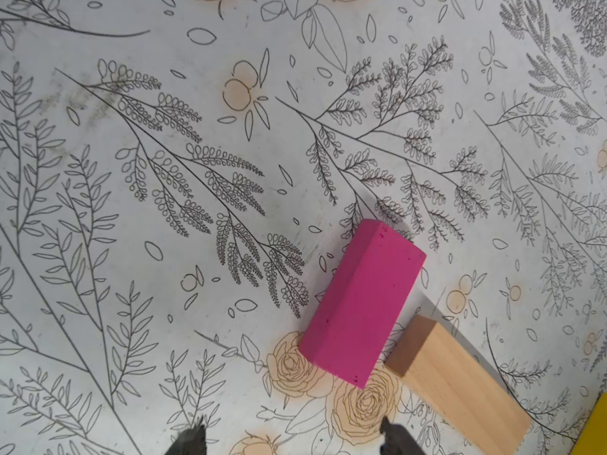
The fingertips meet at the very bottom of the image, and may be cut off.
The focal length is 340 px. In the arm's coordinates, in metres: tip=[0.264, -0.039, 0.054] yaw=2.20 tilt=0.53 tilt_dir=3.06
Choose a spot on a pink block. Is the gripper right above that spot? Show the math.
Pink block: pixel (351, 326)
Spot straight below the gripper: (244, 370)
Offset right in the image: about 0.040 m
Offset up in the image: about 0.016 m
Image right, in the arm's axes = (cos(yaw), sin(yaw)) = (cos(2.20), sin(2.20)) = (-0.589, 0.808)
Image up, in the arm's axes = (-sin(yaw), cos(yaw)) = (-0.808, -0.589)
Move = offset right * image right + offset up * image up = 0.040 * (-0.589, 0.808) + 0.016 * (-0.808, -0.589) = (-0.036, 0.023) m
Target = tip + move = (0.264, -0.039) + (-0.036, 0.023) = (0.228, -0.016) m
Length of the move = sqrt((-0.036)^2 + 0.023^2) = 0.043 m
Lined up (within 0.02 m)? 0.043 >= 0.02, so no
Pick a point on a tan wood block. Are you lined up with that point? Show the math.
Tan wood block: pixel (429, 360)
Spot straight below the gripper: (244, 370)
Offset right in the image: about 0.082 m
Offset up in the image: about -0.003 m
Image right, in the arm's axes = (cos(yaw), sin(yaw)) = (cos(2.20), sin(2.20)) = (-0.589, 0.808)
Image up, in the arm's axes = (-sin(yaw), cos(yaw)) = (-0.808, -0.589)
Move = offset right * image right + offset up * image up = 0.082 * (-0.589, 0.808) + (-0.003) * (-0.808, -0.589) = (-0.046, 0.068) m
Target = tip + move = (0.264, -0.039) + (-0.046, 0.068) = (0.218, 0.029) m
Length of the move = sqrt((-0.046)^2 + 0.068^2) = 0.082 m
Lined up (within 0.02 m)? 0.082 >= 0.02, so no
